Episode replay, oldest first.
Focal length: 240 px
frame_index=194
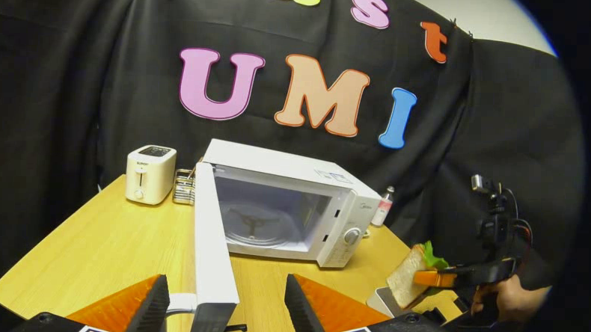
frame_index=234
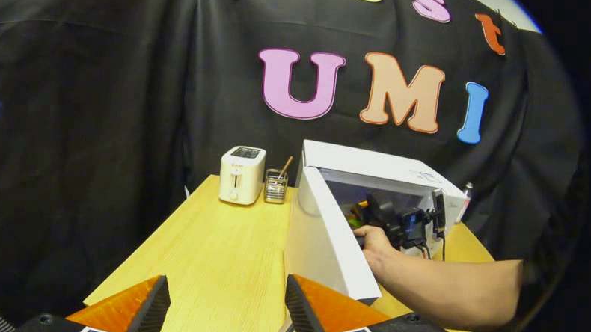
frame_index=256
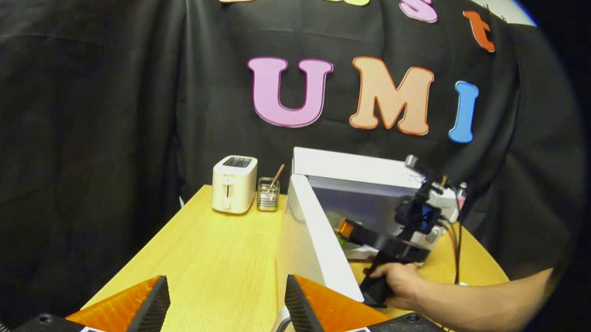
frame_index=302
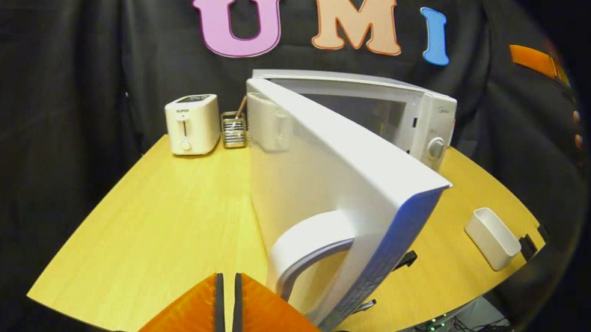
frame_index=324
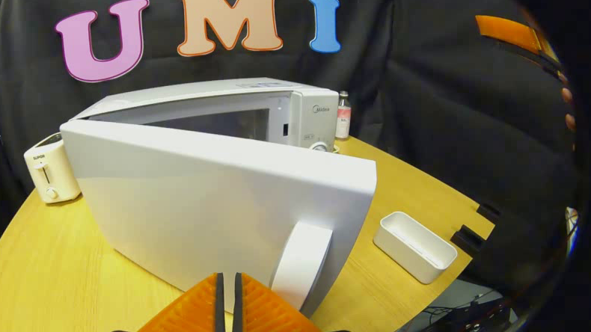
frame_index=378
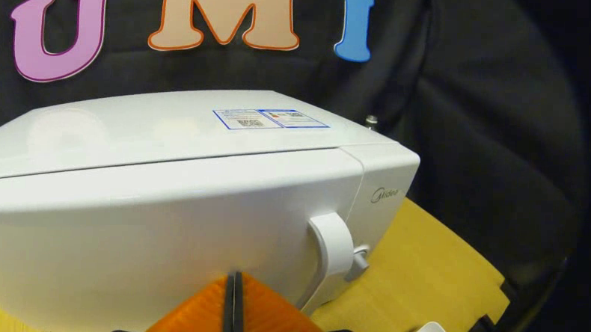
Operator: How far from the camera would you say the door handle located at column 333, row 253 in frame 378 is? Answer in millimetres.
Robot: 120 mm
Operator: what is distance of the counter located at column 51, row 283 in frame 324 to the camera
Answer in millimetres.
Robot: 166 mm
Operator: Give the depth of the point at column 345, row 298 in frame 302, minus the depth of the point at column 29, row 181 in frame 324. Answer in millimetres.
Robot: -290 mm
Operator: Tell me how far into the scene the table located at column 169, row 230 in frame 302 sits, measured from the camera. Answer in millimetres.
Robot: 324 mm
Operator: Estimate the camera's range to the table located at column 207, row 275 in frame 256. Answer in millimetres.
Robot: 421 mm
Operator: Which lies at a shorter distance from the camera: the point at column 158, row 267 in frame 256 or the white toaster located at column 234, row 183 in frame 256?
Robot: The point at column 158, row 267 in frame 256
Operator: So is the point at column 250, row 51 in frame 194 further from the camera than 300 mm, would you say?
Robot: Yes
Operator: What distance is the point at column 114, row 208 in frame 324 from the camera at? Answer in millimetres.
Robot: 194 mm
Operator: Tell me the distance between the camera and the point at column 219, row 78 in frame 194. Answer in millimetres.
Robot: 759 mm
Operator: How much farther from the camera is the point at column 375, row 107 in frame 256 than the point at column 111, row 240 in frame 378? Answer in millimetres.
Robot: 767 mm
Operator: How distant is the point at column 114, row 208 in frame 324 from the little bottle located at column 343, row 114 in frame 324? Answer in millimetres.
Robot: 702 mm
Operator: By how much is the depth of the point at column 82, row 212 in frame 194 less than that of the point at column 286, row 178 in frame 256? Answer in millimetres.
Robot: 480 mm
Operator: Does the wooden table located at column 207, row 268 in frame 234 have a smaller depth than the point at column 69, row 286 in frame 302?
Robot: No
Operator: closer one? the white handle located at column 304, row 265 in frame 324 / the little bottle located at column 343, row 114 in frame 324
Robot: The white handle
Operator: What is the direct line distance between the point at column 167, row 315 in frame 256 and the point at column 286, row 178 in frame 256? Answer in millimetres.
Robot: 675 mm
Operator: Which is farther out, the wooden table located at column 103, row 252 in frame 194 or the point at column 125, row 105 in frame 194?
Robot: The point at column 125, row 105 in frame 194
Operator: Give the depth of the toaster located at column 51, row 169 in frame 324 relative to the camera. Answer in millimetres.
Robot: 307 mm
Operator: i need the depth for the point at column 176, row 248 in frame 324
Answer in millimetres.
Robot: 185 mm
